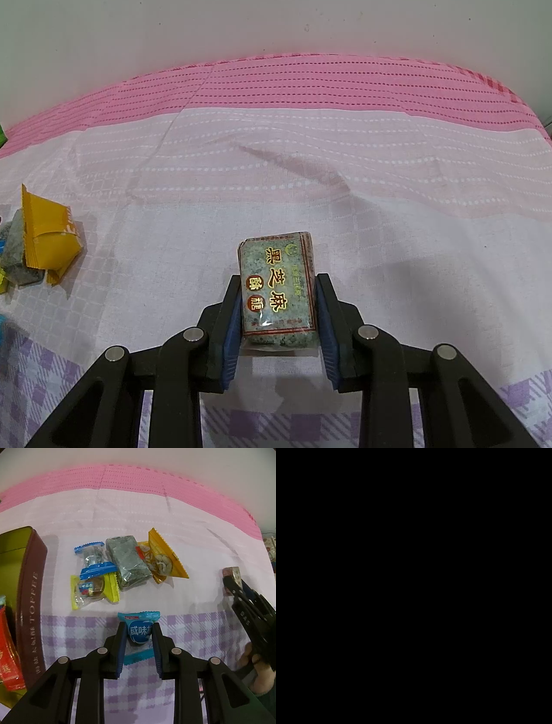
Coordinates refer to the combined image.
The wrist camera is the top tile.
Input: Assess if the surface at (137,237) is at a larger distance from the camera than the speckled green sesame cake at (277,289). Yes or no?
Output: Yes
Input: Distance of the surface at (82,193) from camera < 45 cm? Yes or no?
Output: Yes
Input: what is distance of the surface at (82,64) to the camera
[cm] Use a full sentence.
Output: The surface at (82,64) has a depth from the camera of 30.8 cm.
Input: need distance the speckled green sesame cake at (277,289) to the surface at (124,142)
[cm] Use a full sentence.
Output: The segment joining the speckled green sesame cake at (277,289) and the surface at (124,142) has a length of 21.9 cm.
